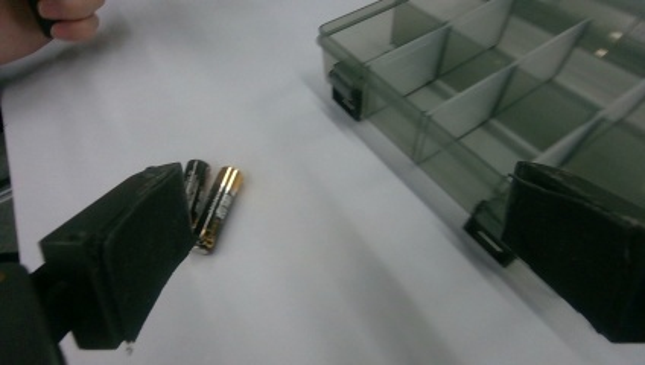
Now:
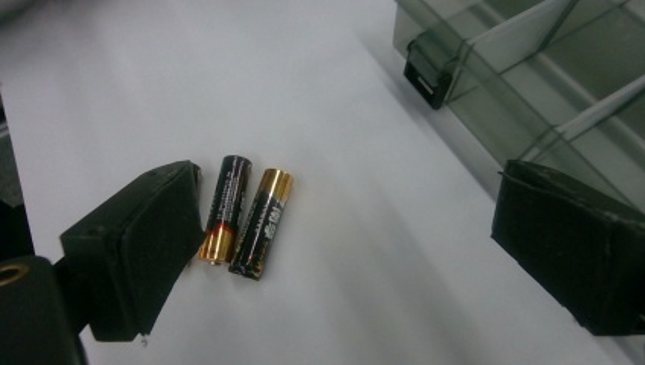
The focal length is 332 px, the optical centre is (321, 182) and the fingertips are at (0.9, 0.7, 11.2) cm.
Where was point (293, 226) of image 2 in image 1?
[242, 211]
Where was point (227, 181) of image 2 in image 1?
[188, 177]
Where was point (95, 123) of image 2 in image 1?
[84, 148]
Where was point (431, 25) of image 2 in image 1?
[343, 58]
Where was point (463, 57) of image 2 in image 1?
[364, 76]
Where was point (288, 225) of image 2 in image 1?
[238, 211]
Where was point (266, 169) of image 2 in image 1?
[221, 168]
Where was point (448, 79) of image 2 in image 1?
[358, 93]
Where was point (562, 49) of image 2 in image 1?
[453, 76]
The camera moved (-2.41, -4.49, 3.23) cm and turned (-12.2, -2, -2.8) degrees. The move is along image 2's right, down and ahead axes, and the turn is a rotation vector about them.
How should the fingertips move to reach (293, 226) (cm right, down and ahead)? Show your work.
Same point in image 1: (242, 211)
Lens distortion: small
Corrected for the turn = (242, 211) rotated by (12.2, 2, 2.8) degrees = (254, 136)
Shift in y = 136 - 226 = -90 px
Pixels from centre = 136 - 182 = -46 px
Depth = (focal length * move down - pixels from centre * move ahead) / shift = (332 * (-4.49) - (-46) * 3.23) / (-90) = (-1490.68 - (-148.58)) / (-90) = -1342.1 / (-90) = 14.9 cm
Right of the camera = (x - centre x) * depth / focal length = (293 - 321) * 14.9 / 332 = -1.3 cm
Down from the camera = (y - centre y) * depth / focal length = (226 - 182) * 14.9 / 332 = 2.0 cm
From the fingertips = (right, down, depth) - fingertips = (-1.3, 2.0, 14.9) - (0.9, 0.7, 11.2) = (-2.2, 1.3, 3.7) cm
Would closing now pinch that exact spot? no
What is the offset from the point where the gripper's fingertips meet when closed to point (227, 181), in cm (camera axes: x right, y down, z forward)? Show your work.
Same point in image 1: (188, 177)
Lens distortion: small
Corrected for the turn = (188, 177) rotated by (12.2, 2, 2.8) degrees = (200, 99)
Shift in y = 99 - 181 = -82 px
Pixels from centre = 99 - 182 = -83 px
Depth = (focal length * move down - pixels from centre * move ahead) / shift = (332 * (-4.49) - (-83) * 3.23) / (-82) = (-1490.68 - (-268.09)) / (-82) = -1222.59 / (-82) = 14.9 cm
Right of the camera = (x - centre x) * depth / focal length = (227 - 321) * 14.9 / 332 = -4.2 cm
Down from the camera = (y - centre y) * depth / focal length = (181 - 182) * 14.9 / 332 = 0.0 cm
From the fingertips = (right, down, depth) - fingertips = (-4.2, 0.0, 14.9) - (0.9, 0.7, 11.2) = (-5.1, -0.7, 3.7) cm
Would closing now pinch that exact spot? no
